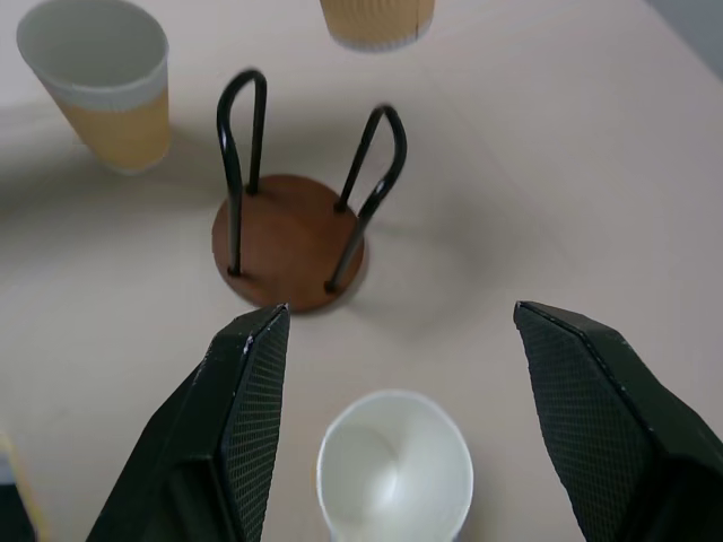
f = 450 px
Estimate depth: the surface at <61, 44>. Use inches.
10.2 in from the camera.
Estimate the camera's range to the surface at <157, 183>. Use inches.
Depth: 12.1 in.
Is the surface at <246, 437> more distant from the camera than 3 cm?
Yes
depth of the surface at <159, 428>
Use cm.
About 6.3 cm.
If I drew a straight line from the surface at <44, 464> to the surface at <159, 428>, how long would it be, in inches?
It's about 9.1 in.
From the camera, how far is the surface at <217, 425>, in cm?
Approximately 6.1 cm.
